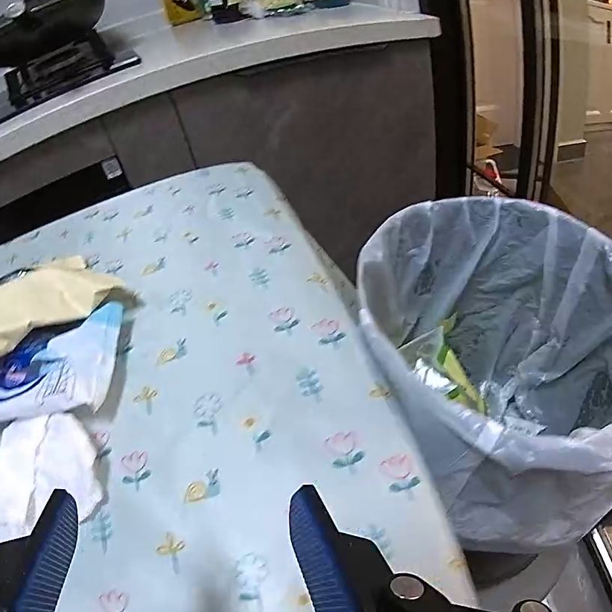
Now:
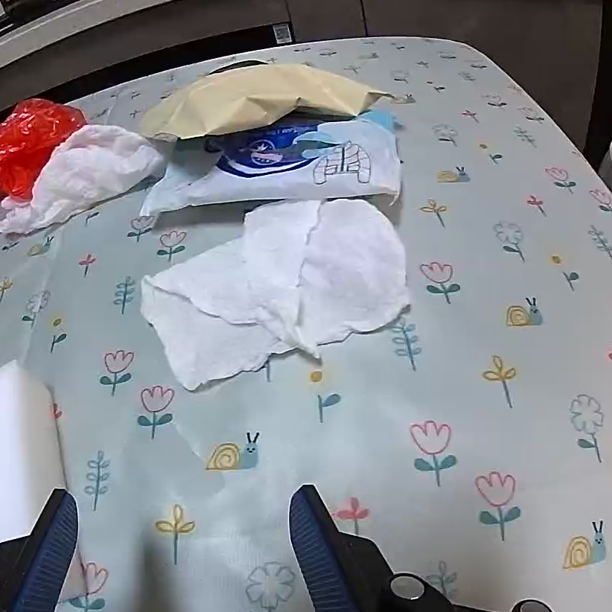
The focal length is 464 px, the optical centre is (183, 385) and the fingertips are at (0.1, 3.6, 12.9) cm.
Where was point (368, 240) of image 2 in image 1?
[71, 451]
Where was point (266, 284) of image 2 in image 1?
[11, 492]
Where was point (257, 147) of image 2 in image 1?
[9, 367]
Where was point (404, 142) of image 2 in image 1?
[140, 324]
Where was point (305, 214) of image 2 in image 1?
[35, 430]
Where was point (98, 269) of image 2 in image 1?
out of view
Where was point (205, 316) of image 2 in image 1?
out of view
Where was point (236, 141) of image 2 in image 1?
out of view
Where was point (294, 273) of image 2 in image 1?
[29, 481]
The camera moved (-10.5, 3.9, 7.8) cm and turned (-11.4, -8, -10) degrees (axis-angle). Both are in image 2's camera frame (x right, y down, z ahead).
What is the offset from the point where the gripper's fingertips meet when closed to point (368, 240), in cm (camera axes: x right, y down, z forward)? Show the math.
Same point in image 1: (71, 451)
Lens distortion: too large to triangulate
Depth by eye ~ 17.5 cm
Right of the camera ~ 7.7 cm
Down from the camera ~ -6.0 cm
Offset = (right, down, depth) - fingertips = (7.7, -6.0, 17.5) - (0.1, 3.6, 12.9) = (7.6, -9.6, 4.6) cm
Between the fingers? no
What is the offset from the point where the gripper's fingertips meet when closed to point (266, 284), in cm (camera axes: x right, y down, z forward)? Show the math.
Same point in image 1: (11, 492)
Lens distortion: too large to triangulate
Depth by eye ~ 19.3 cm
Right of the camera ~ 3.5 cm
Down from the camera ~ -4.4 cm
Offset = (right, down, depth) - fingertips = (3.5, -4.4, 19.3) - (0.1, 3.6, 12.9) = (3.4, -8.0, 6.4) cm
Between the fingers? no
